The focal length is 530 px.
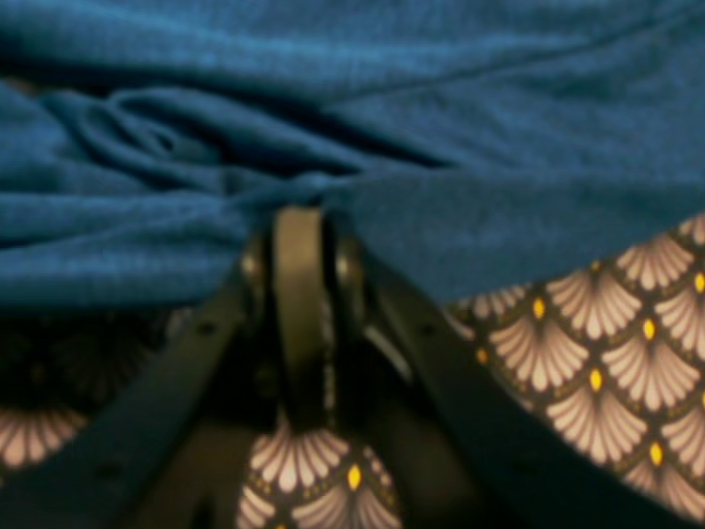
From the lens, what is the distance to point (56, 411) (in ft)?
0.47

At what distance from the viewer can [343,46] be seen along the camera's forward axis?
0.17 meters

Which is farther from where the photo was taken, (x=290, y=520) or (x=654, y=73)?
(x=654, y=73)

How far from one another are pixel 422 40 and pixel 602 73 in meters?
0.06

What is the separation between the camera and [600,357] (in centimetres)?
17.4

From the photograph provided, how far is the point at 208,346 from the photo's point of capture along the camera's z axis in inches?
3.11

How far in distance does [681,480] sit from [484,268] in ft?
0.31

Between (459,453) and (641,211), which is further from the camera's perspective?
(641,211)

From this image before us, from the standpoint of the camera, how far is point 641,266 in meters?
0.18

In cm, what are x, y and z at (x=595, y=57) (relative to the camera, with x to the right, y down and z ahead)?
(8.3, -7.1, 19.0)

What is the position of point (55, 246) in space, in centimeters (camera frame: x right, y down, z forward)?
(-8.0, -0.5, 13.8)

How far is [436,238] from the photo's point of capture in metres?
0.15

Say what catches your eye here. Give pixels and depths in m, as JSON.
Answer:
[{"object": "T-shirt", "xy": [184, 34], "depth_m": 0.159}]

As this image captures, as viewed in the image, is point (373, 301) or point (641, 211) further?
point (641, 211)

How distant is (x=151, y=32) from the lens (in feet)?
0.51

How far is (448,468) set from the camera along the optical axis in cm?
6.4

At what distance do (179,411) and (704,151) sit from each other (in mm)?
202

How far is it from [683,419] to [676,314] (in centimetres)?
3.4
